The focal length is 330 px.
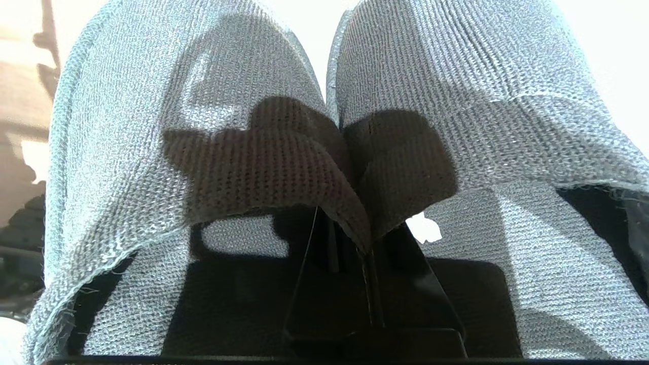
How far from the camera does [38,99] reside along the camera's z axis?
0.427 metres

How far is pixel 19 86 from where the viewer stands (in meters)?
0.422

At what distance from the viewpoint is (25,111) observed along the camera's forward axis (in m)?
0.432

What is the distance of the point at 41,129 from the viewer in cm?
43.8

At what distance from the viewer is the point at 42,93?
1.390 feet

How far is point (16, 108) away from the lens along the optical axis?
0.431 metres

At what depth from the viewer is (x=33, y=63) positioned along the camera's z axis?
0.414 meters

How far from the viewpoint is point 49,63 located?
412mm
